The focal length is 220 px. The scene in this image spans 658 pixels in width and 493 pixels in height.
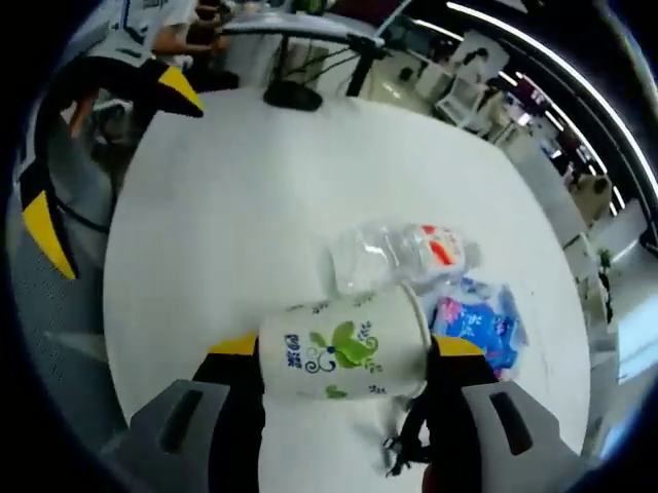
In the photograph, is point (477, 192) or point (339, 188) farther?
point (477, 192)

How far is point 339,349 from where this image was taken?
0.09 meters

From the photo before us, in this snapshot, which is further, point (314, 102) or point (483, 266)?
point (314, 102)

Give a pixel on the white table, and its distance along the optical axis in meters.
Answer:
(226, 205), 0.187 meters

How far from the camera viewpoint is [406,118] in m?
0.44

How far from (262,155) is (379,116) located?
27.7 cm

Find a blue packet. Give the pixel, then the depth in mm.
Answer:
(478, 320), 186 mm

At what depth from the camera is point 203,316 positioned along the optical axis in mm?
135

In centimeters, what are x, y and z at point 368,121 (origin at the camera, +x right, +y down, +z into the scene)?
(5.0, -21.7, 35.9)

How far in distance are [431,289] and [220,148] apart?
0.927ft

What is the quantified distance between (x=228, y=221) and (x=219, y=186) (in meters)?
0.05

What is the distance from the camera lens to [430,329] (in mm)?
176

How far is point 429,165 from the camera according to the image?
1.149 feet

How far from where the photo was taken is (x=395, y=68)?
3.54 m

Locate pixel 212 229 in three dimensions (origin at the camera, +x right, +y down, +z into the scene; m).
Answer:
(-0.116, -0.009, 0.171)

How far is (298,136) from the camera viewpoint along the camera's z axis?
0.892 feet

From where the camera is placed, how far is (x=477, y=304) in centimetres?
21.5

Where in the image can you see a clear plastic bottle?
(396, 255)

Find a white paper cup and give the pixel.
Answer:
(344,354)

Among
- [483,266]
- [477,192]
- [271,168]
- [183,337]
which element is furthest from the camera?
[477,192]

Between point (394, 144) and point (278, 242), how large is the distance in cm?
27.3
